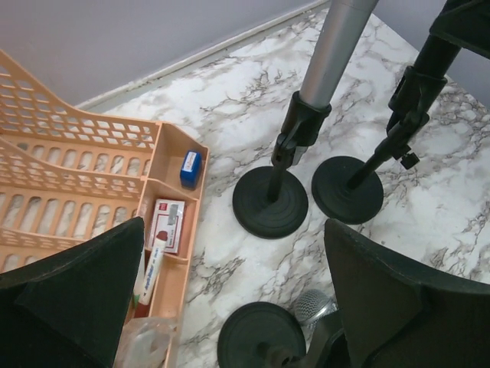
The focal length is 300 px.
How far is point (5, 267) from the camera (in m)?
0.381
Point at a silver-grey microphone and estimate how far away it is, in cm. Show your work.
Position in the image: (314, 304)
Edges: (297, 319), (326, 295)
Apparent size = √((326 - 297)² + (319 - 295)²) = 38 px
True size ≈ 4.7 cm
Distance from the camera = focal length × true size / apparent size = 300 × 4.7 / 38 = 37.1 cm
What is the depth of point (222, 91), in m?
0.533
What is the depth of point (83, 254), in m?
0.097
